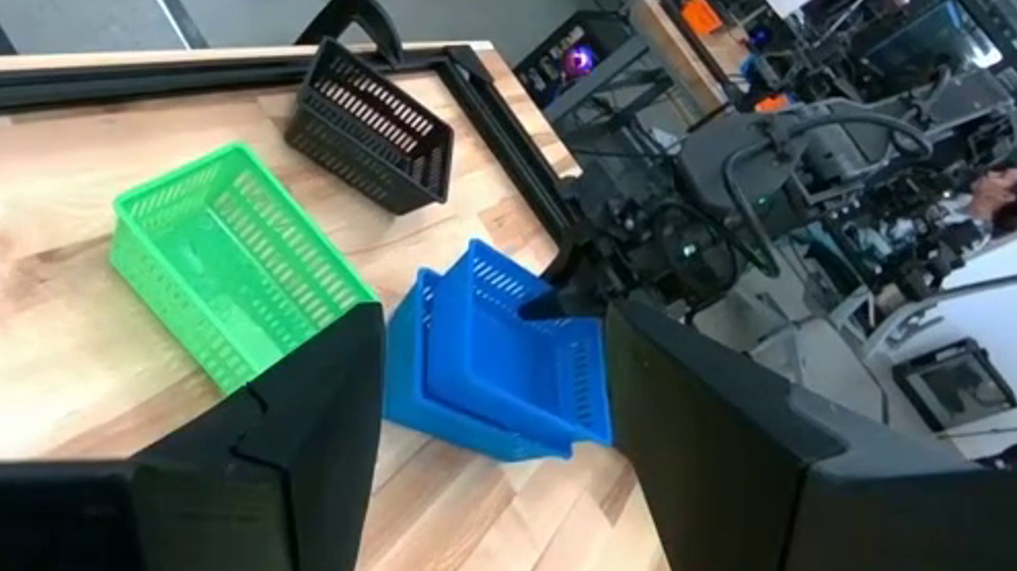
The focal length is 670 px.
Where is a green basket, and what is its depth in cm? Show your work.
Position in the image: (233, 268)
Edges: (162, 320), (297, 206)
Span in the image = √((297 - 162)² + (320 - 206)²) = 177 px
Actual span ≈ 11.6 cm
Distance = focal length × actual span / span in the image = 670 × 11.6 / 177 = 43.9 cm
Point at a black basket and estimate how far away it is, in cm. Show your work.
Position in the image: (393, 171)
Edges: (303, 87), (447, 182)
Span in the image = √((447 - 303)² + (182 - 87)²) = 173 px
Actual span ≈ 15.9 cm
Distance = focal length × actual span / span in the image = 670 × 15.9 / 173 = 61.6 cm
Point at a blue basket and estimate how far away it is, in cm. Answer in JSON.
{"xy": [416, 411], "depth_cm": 46.0}
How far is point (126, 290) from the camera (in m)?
0.402
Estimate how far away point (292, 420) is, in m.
0.067
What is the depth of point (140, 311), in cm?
40.2
